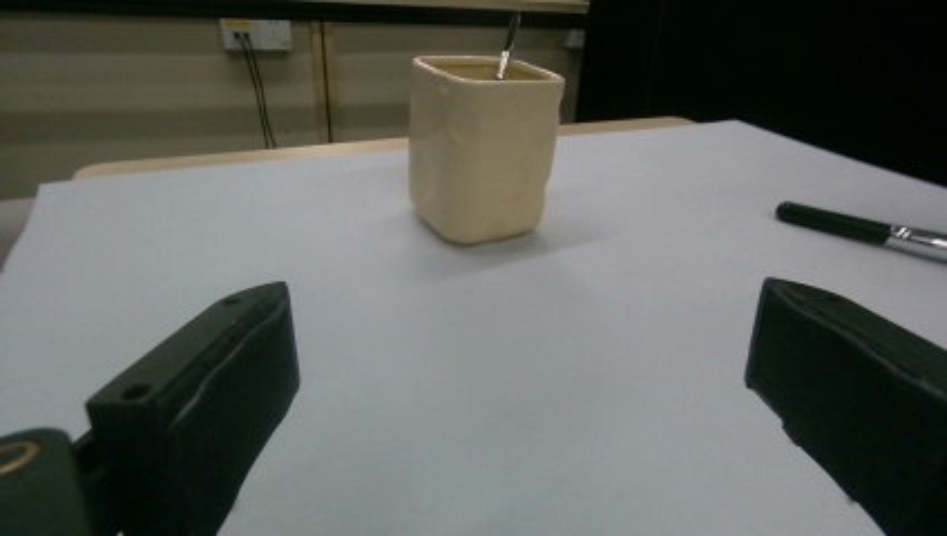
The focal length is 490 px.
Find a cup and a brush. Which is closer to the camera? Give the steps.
Cup: pixel (481, 152), depth ≈ 28.9 cm
Brush: pixel (858, 226), depth ≈ 38.4 cm
Depths: 28.9 < 38.4
Closer to the camera: cup
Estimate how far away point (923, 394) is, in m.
0.061
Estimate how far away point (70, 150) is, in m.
1.191
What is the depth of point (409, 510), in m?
0.171
